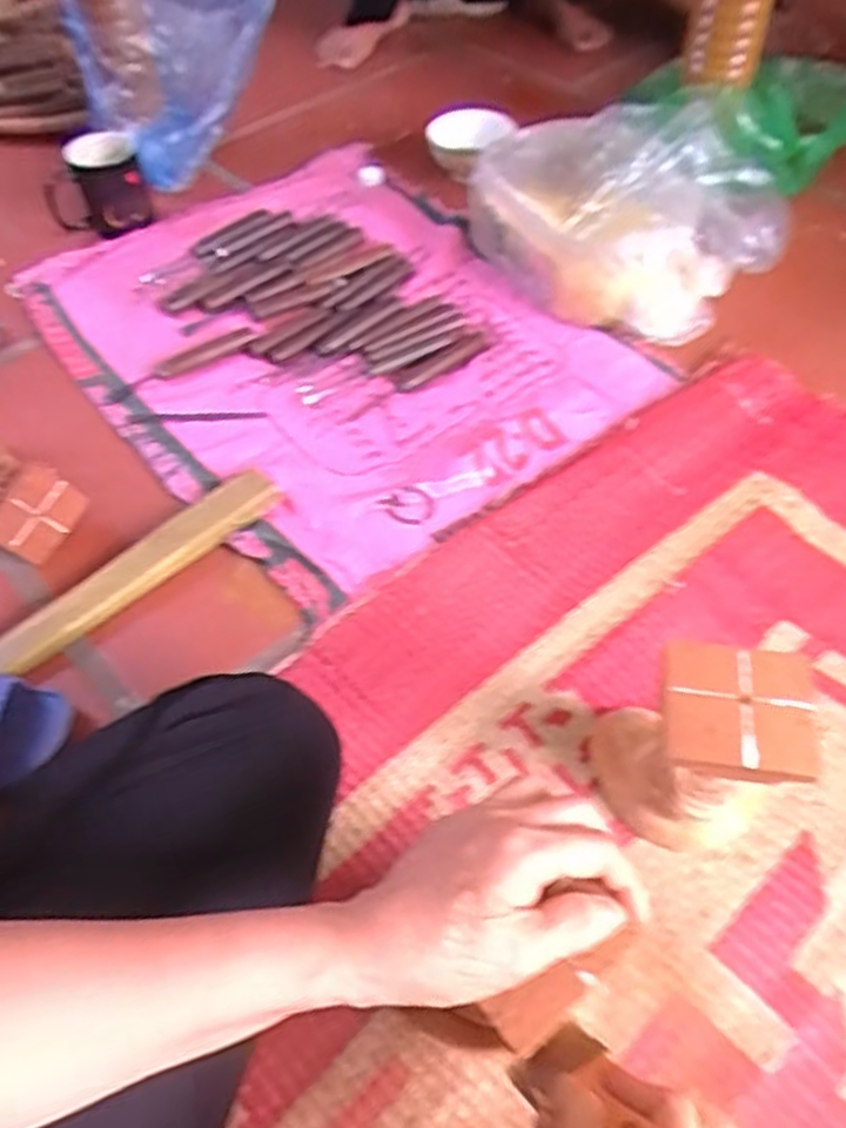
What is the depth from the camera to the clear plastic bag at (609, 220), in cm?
89.3
